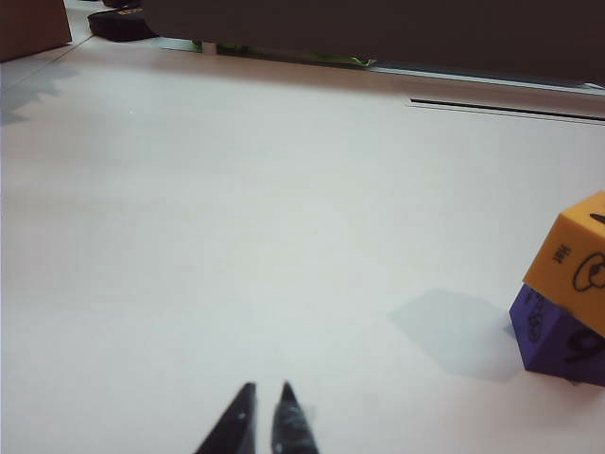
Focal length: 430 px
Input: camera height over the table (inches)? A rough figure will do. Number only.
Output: 8
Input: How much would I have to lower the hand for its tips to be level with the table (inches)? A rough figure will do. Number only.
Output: 5
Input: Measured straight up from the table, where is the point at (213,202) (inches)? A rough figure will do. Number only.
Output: 0
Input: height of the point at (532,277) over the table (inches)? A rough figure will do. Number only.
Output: 2
